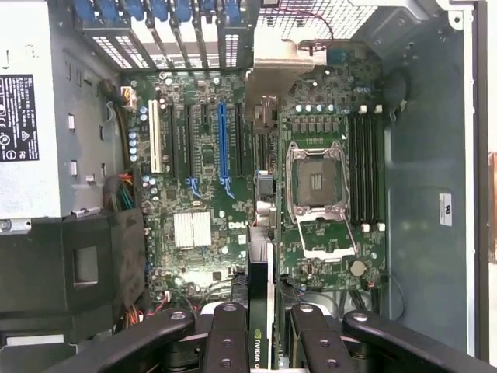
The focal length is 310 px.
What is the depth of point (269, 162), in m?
0.381
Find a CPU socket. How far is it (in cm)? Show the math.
Location: (316, 175)
Edges: (315, 148), (317, 218)
Span in the image = √((317 - 315)² + (218 - 148)²) = 70 px
Physical span ≈ 8.8 cm
Distance from the camera = focal length · physical span / span in the image = 310 · 8.8 / 70 = 39.0 cm
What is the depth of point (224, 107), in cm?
37.3
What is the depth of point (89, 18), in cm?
25.5
